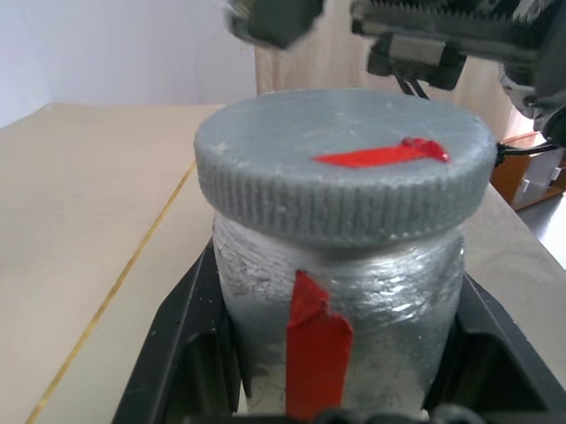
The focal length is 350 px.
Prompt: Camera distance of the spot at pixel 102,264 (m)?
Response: about 0.303 metres

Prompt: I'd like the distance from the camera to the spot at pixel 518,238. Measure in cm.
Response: about 32.7 centimetres

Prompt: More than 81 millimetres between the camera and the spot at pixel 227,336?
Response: nope

